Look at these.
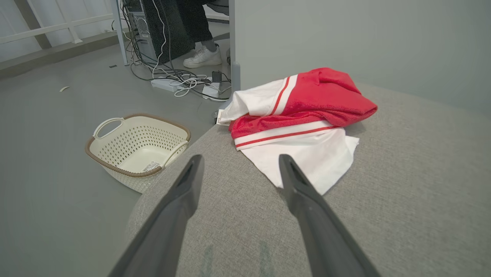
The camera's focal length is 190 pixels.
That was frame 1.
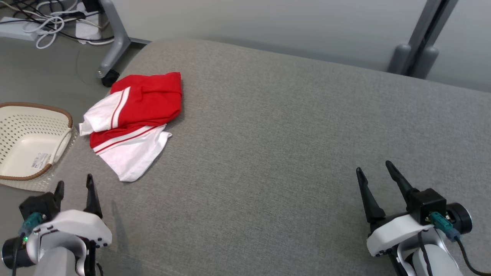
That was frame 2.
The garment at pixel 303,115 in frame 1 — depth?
The depth is 8.9 in.
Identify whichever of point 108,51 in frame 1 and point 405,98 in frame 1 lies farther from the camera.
point 108,51 in frame 1
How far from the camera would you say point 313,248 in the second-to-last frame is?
Roughly 2.5 in from the viewpoint.
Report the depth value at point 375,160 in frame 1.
Estimated at 8.5 in.
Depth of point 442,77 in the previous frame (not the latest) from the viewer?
Depth: 20.4 in.
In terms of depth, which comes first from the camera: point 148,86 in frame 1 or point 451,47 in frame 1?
It's point 451,47 in frame 1.
